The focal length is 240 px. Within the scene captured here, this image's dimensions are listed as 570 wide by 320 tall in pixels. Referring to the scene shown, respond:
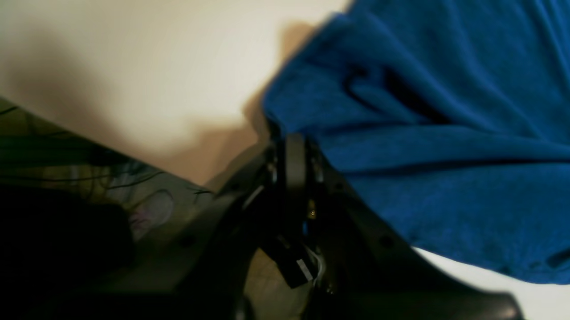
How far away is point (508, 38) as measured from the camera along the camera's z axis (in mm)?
127

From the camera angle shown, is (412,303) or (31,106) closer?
(412,303)

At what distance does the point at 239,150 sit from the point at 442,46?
4.75 inches

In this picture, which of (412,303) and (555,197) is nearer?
(412,303)

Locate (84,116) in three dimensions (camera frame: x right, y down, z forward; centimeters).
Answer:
(-10.9, -2.4, 12.7)

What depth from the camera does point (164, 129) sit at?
12.6 centimetres

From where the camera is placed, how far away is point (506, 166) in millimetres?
134

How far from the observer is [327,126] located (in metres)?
0.127

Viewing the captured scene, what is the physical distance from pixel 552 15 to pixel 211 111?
7.32 inches

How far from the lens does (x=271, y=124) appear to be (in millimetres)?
125

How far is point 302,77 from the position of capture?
0.127 metres

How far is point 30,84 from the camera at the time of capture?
127 millimetres

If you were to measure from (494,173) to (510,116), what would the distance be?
0.106 ft

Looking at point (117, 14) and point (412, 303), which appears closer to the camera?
point (412, 303)

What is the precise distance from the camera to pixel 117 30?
0.127 metres

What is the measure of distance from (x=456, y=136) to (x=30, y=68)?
231 millimetres

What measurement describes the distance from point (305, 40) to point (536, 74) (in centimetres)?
12.6

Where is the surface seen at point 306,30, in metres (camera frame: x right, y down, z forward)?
(0.008, -0.068, 0.125)

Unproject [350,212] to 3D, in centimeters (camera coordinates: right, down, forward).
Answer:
(1.8, 1.5, 7.2)

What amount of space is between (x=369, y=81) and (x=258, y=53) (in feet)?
0.193

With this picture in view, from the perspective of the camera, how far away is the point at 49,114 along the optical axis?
127mm
